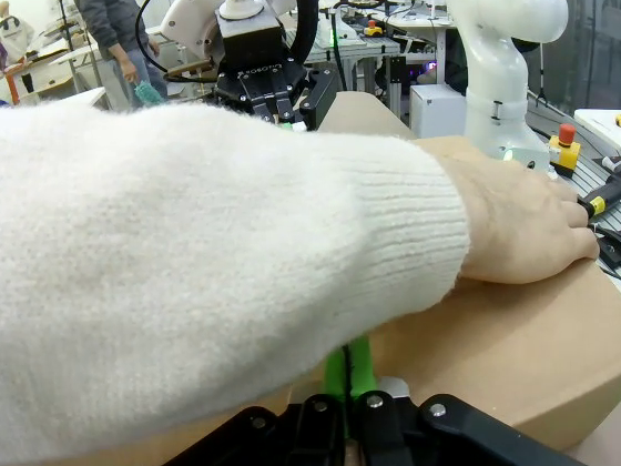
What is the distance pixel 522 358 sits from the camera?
15.6 centimetres

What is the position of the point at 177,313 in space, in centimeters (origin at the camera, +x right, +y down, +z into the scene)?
(-2.7, 1.6, 7.9)

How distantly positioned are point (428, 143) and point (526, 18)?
34.5 cm

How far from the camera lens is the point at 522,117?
62.2cm

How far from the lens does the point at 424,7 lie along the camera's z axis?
80.17 inches

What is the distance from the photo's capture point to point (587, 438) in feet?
0.662

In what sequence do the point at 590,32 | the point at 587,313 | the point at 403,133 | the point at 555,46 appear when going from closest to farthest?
1. the point at 587,313
2. the point at 403,133
3. the point at 590,32
4. the point at 555,46

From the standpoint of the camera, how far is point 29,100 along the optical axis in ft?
9.749

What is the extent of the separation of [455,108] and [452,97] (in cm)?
6.0

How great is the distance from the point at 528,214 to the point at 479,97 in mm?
522

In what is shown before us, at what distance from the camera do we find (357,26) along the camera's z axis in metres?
2.192

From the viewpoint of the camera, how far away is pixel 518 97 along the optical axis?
0.591 meters

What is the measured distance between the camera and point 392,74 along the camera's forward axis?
208.4cm

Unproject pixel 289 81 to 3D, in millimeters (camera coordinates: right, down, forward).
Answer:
(-17, -125, 316)

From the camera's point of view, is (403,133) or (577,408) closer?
(577,408)

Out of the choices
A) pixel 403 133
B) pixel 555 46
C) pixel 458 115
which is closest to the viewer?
pixel 403 133

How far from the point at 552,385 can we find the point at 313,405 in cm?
11.0

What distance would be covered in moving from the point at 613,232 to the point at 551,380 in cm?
57.5

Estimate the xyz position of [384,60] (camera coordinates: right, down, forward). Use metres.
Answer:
(0.413, -0.968, 2.091)

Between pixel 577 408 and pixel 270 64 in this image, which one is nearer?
pixel 577 408

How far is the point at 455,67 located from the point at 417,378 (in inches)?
91.22

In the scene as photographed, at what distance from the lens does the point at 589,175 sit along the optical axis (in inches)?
28.88

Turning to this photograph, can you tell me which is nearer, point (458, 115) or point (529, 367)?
point (529, 367)
